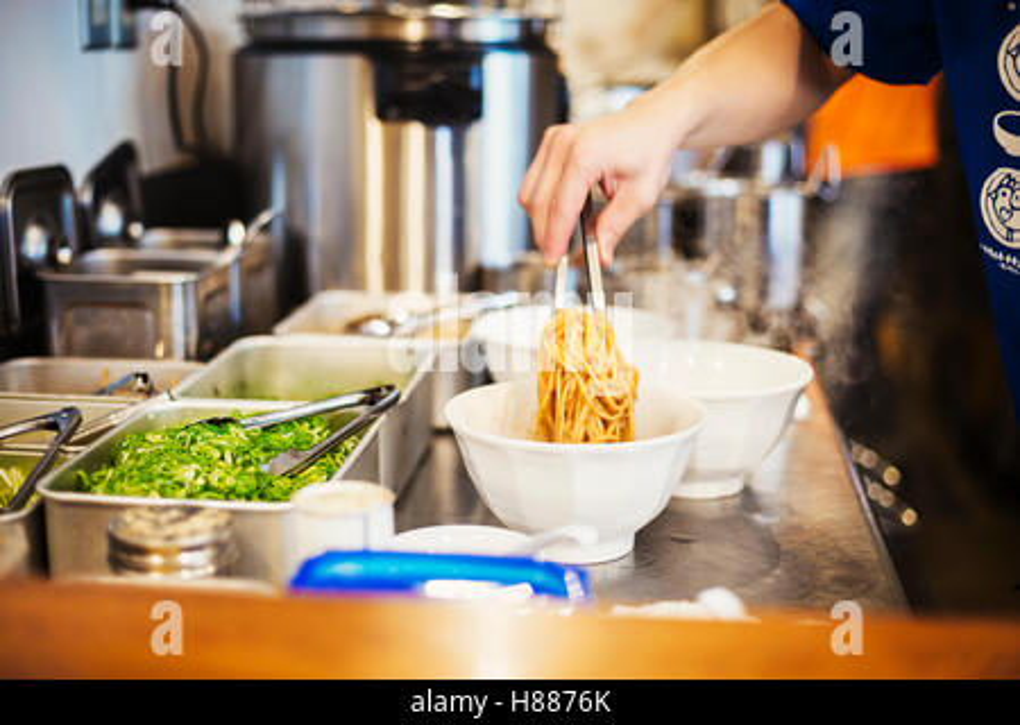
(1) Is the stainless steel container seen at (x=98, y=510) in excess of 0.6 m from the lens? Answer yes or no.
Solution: yes
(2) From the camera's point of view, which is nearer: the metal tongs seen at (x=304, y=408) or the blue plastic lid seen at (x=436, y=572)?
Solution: the blue plastic lid
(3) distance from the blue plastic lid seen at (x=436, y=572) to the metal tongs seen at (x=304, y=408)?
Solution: 0.35 m
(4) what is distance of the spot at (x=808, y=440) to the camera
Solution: 1.61 m
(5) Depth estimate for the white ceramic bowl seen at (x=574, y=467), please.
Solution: 1.22 m
